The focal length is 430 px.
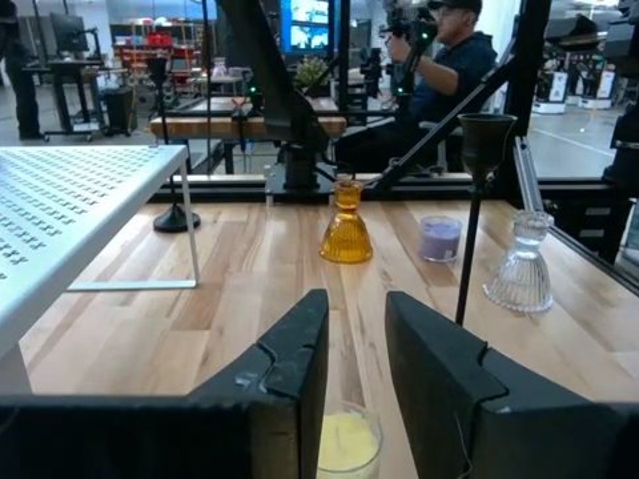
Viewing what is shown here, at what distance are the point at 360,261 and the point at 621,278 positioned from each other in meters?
0.302

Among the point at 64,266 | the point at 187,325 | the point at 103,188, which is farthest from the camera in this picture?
the point at 187,325

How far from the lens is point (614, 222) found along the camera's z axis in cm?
83.0

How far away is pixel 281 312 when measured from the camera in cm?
42.8

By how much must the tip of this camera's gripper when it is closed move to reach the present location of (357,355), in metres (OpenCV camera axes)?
(0.021, 0.079, 0.254)

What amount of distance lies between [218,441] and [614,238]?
997mm

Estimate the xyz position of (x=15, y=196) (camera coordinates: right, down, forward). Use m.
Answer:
(-0.193, -0.027, 0.272)

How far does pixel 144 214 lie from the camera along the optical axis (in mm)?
676

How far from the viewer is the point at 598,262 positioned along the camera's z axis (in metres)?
0.531

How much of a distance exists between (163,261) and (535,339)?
0.418 meters

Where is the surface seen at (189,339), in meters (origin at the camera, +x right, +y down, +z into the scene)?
(-0.114, 0.089, 0.380)

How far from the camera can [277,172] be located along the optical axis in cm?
81.1

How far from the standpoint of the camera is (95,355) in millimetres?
358

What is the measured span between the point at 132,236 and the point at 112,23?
328.0 centimetres

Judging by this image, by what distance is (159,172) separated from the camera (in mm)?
339

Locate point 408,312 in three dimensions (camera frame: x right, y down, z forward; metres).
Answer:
(0.019, 0.015, 0.090)

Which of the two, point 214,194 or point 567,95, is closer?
point 214,194

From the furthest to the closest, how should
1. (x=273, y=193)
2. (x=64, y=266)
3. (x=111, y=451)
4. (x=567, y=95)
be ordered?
(x=567, y=95) → (x=273, y=193) → (x=64, y=266) → (x=111, y=451)

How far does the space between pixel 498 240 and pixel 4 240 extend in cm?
55.3

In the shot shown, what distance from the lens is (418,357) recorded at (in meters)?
0.079

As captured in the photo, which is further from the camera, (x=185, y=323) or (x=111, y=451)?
(x=185, y=323)

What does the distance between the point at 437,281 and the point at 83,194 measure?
36.0cm

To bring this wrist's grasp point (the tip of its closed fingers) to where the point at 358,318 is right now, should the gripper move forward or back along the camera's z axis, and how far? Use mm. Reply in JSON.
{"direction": "forward", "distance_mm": 304}

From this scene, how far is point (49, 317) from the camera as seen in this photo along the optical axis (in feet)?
1.368

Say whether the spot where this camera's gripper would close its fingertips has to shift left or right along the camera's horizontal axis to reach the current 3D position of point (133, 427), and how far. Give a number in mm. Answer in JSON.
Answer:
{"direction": "left", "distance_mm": 26}

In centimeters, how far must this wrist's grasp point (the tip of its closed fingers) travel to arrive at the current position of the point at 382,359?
26.7

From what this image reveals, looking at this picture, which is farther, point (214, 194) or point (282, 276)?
point (214, 194)
